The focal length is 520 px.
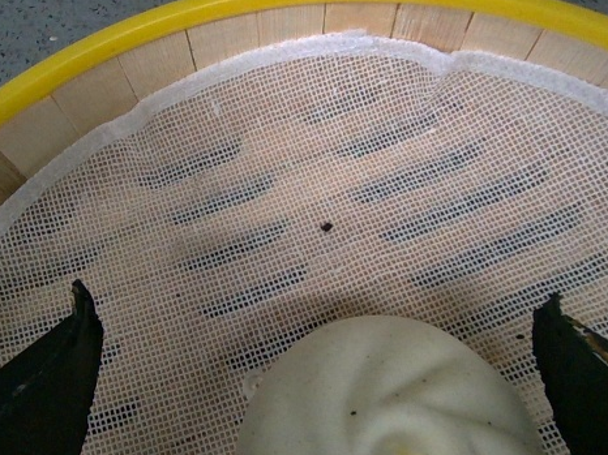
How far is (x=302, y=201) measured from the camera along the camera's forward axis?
0.452 ft

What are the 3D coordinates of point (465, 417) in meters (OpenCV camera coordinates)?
(0.026, 0.031, 0.087)

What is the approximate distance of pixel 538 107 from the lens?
5.36 inches

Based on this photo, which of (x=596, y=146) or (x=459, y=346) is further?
(x=596, y=146)

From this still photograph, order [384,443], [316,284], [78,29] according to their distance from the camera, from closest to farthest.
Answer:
[384,443], [316,284], [78,29]

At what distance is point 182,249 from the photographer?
0.131 metres

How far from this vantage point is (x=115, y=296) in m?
0.127

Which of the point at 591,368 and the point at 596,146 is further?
the point at 596,146

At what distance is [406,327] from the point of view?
0.331ft

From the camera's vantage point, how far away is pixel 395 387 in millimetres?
89

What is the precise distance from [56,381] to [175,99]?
3.13 inches

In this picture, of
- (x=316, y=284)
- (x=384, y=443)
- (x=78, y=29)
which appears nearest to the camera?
(x=384, y=443)

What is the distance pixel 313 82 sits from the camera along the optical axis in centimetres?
14.1

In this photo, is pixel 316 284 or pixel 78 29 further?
pixel 78 29

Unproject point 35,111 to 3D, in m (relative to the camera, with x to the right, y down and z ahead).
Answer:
(-0.060, -0.026, 0.112)

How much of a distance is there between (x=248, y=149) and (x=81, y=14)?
0.111 meters

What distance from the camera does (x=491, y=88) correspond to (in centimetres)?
13.7

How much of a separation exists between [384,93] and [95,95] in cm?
7.6

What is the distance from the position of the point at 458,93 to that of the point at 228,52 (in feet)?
0.201

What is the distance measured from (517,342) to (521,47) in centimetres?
7.0

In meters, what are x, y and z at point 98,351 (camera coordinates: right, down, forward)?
(-0.038, 0.023, 0.094)

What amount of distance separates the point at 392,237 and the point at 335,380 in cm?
5.2

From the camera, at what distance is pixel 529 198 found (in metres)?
0.138
